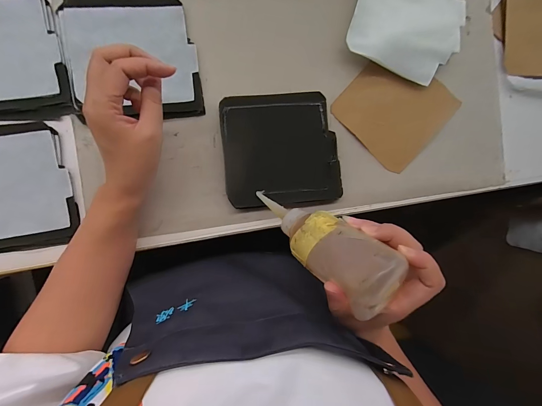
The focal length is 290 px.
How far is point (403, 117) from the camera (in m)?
0.374
